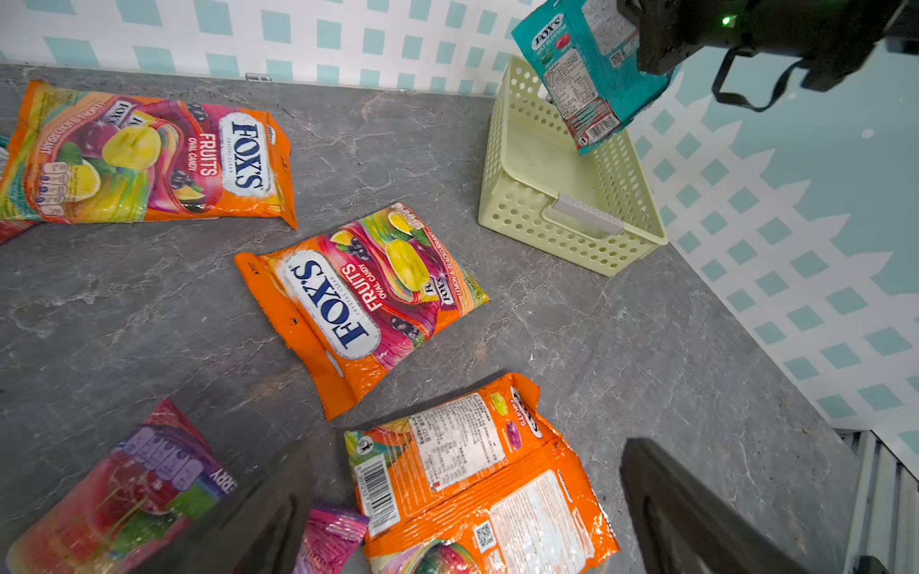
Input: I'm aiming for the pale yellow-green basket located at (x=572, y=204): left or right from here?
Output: Right.
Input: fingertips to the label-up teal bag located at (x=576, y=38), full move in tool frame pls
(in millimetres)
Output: Right 125 mm, up 149 mm, forward 369 mm.
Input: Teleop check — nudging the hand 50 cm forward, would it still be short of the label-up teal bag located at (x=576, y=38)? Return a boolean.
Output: False
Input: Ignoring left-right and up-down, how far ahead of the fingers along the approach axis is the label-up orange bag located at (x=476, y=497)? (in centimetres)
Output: 6.4 cm.
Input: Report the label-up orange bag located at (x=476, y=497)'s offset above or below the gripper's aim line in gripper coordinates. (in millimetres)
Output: Down 125 mm.
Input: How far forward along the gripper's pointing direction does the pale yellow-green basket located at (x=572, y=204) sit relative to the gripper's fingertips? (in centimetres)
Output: 25.5 cm.
